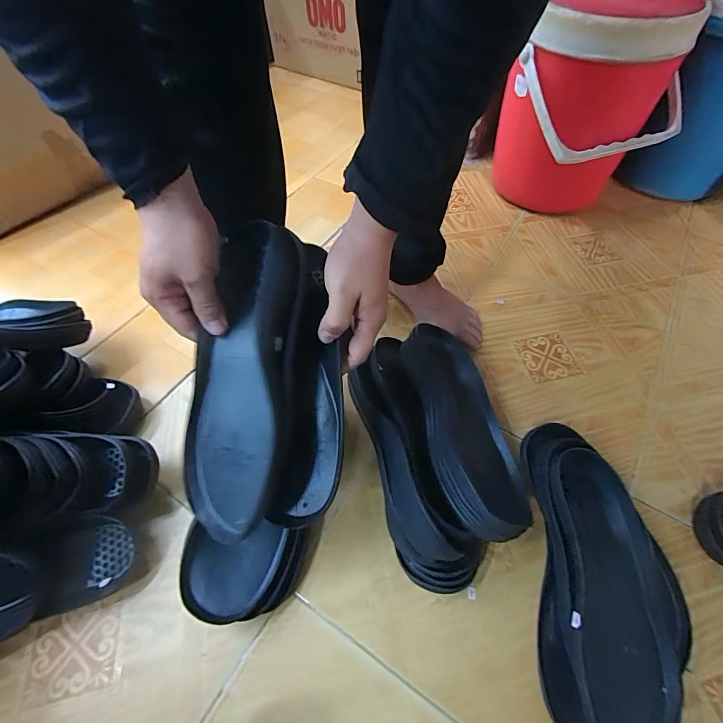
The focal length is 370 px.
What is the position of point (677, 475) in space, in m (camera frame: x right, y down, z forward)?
(0.405, 0.146, 0.453)

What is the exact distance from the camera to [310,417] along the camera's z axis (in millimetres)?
342

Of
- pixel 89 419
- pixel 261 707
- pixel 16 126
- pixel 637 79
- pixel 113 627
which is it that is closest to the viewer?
pixel 261 707

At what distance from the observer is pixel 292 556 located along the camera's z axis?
1.333 feet

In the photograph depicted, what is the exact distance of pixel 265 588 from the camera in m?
0.39

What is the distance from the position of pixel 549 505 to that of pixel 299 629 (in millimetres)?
288

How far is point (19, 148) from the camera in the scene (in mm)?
651

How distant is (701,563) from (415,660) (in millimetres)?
343

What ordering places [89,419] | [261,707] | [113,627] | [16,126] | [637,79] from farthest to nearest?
1. [16,126]
2. [637,79]
3. [89,419]
4. [113,627]
5. [261,707]

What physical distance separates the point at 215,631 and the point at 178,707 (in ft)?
0.20

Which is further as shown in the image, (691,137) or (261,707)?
(691,137)

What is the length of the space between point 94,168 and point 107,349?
1.325ft

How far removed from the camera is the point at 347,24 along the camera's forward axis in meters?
0.96

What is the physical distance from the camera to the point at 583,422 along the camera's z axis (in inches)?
19.38

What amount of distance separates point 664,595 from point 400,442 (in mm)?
289

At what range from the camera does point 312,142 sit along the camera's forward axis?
3.125 feet

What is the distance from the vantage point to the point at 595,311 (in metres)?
0.60

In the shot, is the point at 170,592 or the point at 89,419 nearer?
the point at 170,592

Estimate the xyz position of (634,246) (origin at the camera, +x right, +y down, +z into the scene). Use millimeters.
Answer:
(542, -228, 698)

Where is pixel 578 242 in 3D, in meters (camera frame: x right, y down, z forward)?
(0.431, -0.235, 0.702)

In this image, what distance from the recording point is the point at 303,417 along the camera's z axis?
1.095 feet

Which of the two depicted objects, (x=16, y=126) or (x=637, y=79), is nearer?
(x=637, y=79)

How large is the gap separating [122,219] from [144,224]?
0.59 m
